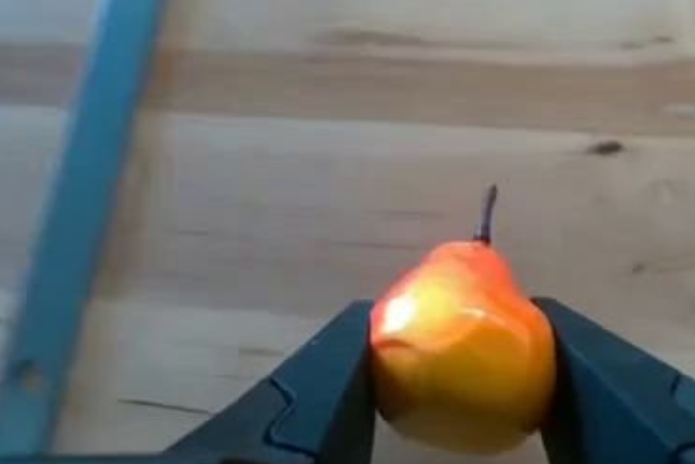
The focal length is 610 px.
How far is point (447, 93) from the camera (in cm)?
13.2
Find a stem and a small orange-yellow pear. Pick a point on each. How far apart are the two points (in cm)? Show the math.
Stem: pixel (485, 222), depth ≈ 12.2 cm
Small orange-yellow pear: pixel (461, 356), depth ≈ 8.1 cm
Gap in the image plane ≈ 1.9 cm
Depth gap = 12.2 − 8.1 = 4.1 cm
Straight-line distance = √(gap in the image plane² + depth gap²) = √(1.9² + 4.1²) = 4.5 cm
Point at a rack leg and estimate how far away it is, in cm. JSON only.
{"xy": [88, 160], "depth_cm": 13.7}
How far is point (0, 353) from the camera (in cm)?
12.7
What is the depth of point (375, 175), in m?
0.127
